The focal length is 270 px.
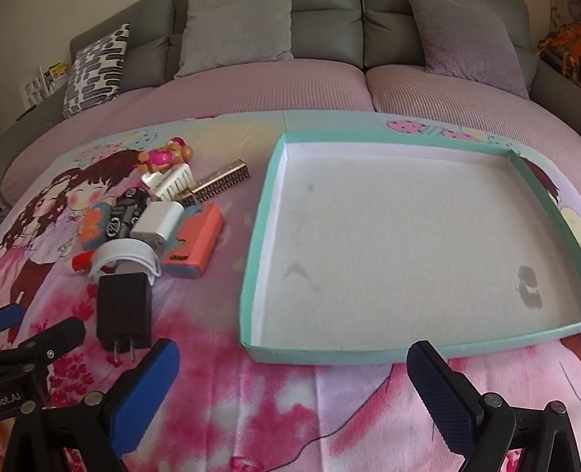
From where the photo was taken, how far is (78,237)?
26.4cm

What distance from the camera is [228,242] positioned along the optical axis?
0.760ft

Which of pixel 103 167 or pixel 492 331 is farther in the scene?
pixel 103 167

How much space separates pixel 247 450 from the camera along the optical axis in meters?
0.118

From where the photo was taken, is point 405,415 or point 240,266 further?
point 240,266

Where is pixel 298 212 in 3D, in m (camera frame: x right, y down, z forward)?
(0.007, -0.021, 0.241)

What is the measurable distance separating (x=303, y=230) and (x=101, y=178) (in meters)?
0.335

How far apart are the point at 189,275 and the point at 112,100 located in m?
1.103

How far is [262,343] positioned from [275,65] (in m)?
0.777

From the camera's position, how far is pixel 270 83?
564mm

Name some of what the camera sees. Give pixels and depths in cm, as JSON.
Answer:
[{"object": "black charger", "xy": [124, 308], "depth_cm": 16.3}, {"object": "white comb", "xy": [175, 181], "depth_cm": 27.0}, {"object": "shallow teal box", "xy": [419, 237], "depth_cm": 20.8}]

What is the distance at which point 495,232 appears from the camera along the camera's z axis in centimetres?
20.3

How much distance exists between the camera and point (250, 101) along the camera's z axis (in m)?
0.496

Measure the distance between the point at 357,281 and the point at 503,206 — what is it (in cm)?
19.5

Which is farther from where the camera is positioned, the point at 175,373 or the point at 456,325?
the point at 456,325

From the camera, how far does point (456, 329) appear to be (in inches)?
5.98

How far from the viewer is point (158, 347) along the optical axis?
3.61 inches

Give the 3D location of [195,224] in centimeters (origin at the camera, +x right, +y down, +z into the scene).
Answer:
(-8.2, -1.1, 22.6)
